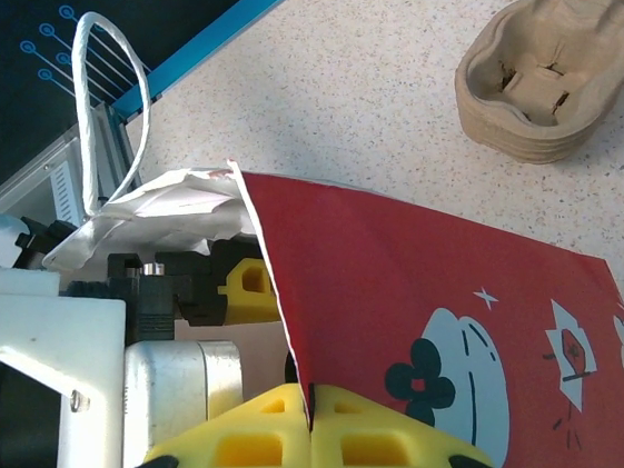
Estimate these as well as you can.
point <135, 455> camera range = 83 mm
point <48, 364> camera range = 83 mm
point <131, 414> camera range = 85 mm
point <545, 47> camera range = 347 mm
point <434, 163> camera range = 427 mm
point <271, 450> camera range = 70 mm
